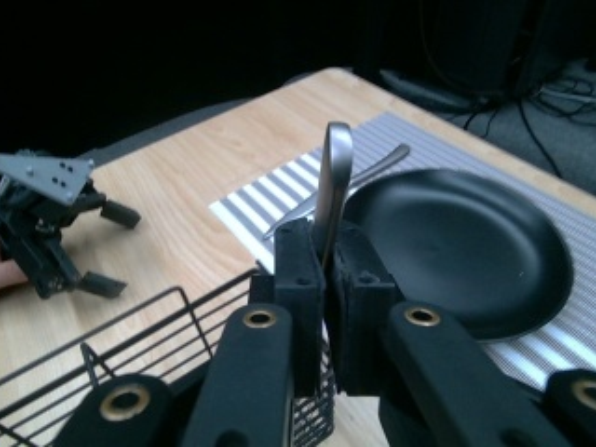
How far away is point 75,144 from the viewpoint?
1.21 m

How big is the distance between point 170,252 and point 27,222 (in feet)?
0.45

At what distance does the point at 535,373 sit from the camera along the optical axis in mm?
323

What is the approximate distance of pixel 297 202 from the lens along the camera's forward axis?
18.52 inches

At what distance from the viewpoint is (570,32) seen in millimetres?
1568

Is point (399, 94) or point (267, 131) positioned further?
point (399, 94)

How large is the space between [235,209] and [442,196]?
230 millimetres

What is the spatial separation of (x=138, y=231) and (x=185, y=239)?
2.30 inches

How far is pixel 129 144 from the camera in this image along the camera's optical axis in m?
1.32

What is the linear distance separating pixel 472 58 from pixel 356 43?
43.8 cm

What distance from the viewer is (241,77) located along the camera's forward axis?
1.47 metres

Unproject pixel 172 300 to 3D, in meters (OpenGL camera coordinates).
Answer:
(-0.122, -0.075, -0.388)

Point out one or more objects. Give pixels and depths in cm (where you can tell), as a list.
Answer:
- silver utensil [334,172]
- striped placemat [261,200]: 47.7 cm
- black plate [457,243]: 40.7 cm
- silver knife [392,159]: 50.5 cm
- black wire basket [120,343]

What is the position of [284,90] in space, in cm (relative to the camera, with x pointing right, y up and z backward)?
(-2.3, 21.3, -64.6)

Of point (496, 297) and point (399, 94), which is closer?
point (496, 297)

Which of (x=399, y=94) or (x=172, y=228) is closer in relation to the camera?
(x=172, y=228)

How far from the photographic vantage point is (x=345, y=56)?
1.76 m

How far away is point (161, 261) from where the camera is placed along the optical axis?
1.381 feet
